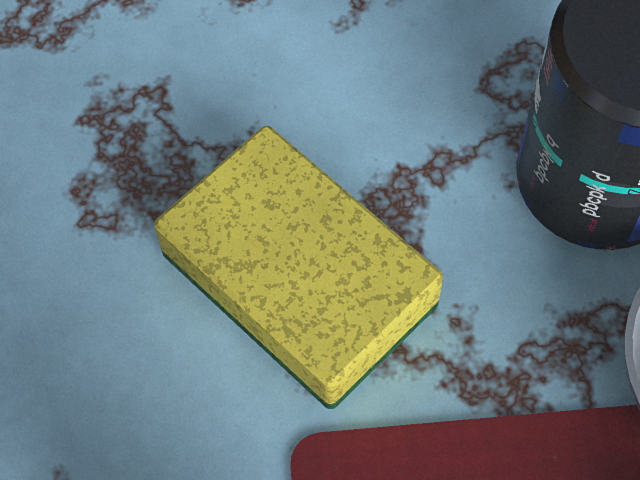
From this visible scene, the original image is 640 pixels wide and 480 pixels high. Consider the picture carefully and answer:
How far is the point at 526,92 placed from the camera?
23.21 inches

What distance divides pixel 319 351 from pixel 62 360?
113 millimetres

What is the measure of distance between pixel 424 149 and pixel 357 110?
0.119ft

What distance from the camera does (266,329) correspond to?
0.509m

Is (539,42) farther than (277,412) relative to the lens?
Yes

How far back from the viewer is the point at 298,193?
53.4 cm

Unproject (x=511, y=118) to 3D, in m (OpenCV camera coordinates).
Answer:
(0.087, -0.055, 0.584)

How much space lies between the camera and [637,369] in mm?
504

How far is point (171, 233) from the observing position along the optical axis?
52.6cm

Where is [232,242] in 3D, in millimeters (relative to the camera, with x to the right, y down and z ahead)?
(-36, 1, 524)

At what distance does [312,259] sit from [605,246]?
5.03 inches

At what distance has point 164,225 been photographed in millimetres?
528

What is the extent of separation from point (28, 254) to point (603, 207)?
0.245m

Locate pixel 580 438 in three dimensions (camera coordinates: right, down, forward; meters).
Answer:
(0.105, 0.080, 0.516)

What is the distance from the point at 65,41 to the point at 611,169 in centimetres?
26.7

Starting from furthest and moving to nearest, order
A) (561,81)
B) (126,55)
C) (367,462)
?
1. (126,55)
2. (367,462)
3. (561,81)

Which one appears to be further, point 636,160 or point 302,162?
point 302,162

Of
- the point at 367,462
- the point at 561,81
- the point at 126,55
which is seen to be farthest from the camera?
the point at 126,55

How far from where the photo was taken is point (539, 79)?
1.646 ft

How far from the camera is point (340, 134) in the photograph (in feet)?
1.907

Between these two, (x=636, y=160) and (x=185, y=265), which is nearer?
(x=636, y=160)

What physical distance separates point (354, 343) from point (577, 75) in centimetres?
13.4

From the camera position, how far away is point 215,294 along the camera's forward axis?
531 millimetres
